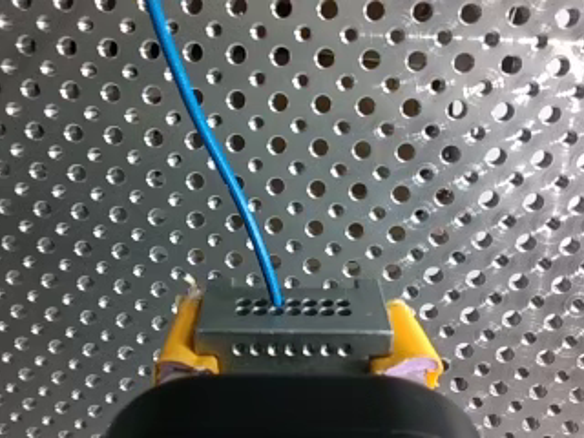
Q1. Along the viewing direction, how far away is the perforated counter at column 535, row 183?
A1. 24.4 cm

Q2. Quick one: how much further out is the surface at column 311, row 223 than the grey connector at column 291, row 316?
A2. 15.7 cm

Q3. At what distance from the camera does the surface at column 292, row 168 appear?
A3. 25.8 cm

